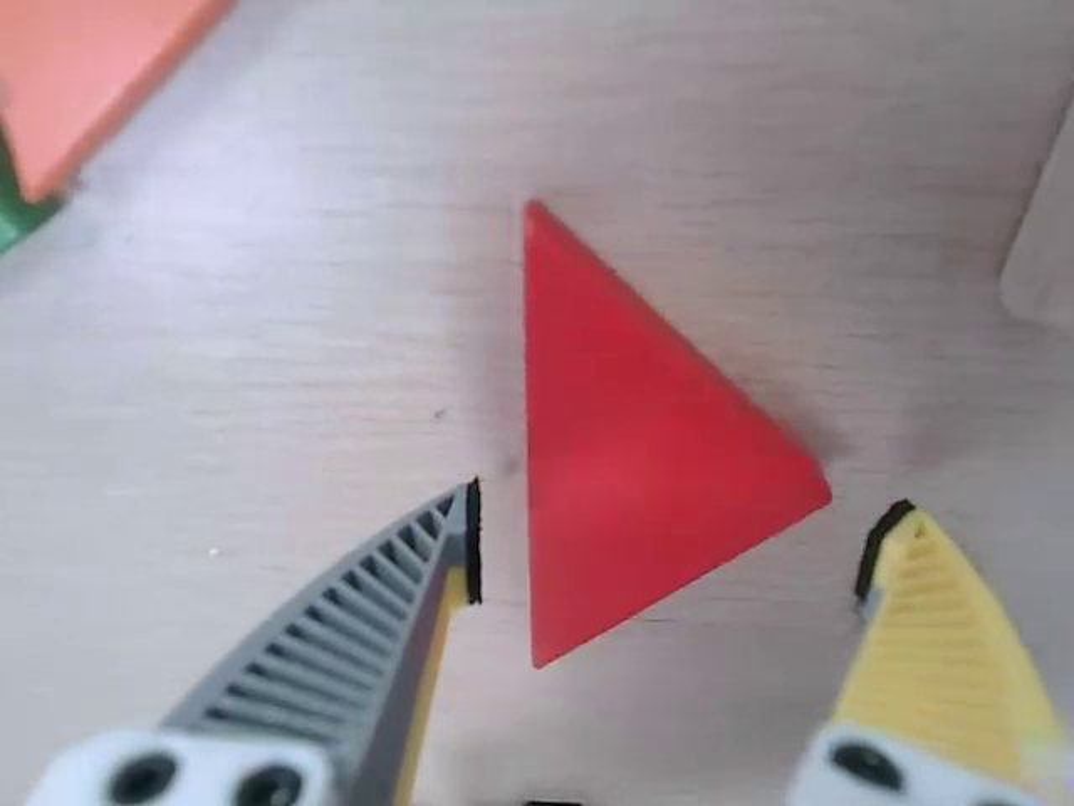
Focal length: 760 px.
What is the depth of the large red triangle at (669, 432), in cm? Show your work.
Actual size ~ 4.0 cm
Opposite edges: (525, 435), (790, 431)
Size in the image = sqrt((790 - 525)**2 + (435 - 431)**2) = 265 px
Depth = focal length * actual size / size in the image = 760 * 4.0 / 265 = 11.5 cm
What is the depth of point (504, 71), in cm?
8.9
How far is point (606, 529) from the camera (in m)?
0.121
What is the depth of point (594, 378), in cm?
10.8
